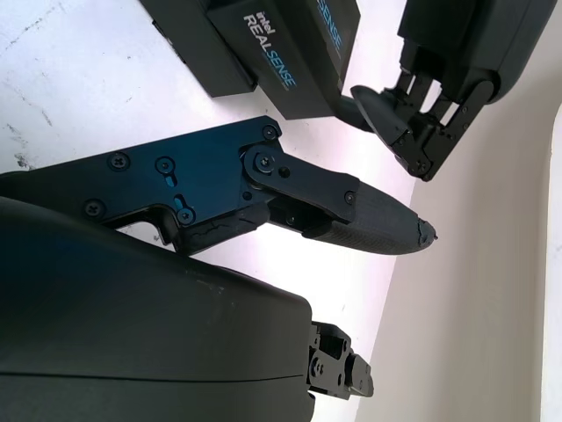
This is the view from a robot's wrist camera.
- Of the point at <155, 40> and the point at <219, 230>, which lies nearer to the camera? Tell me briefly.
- The point at <219, 230>, it seems.
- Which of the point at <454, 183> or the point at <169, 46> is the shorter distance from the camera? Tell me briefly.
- Pretty sure it's the point at <169, 46>.
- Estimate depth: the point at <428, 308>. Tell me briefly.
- That's 75.9 cm.
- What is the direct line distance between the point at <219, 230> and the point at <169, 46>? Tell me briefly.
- I get 16.8 cm.
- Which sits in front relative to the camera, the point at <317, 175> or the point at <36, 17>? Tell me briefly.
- The point at <317, 175> is in front.
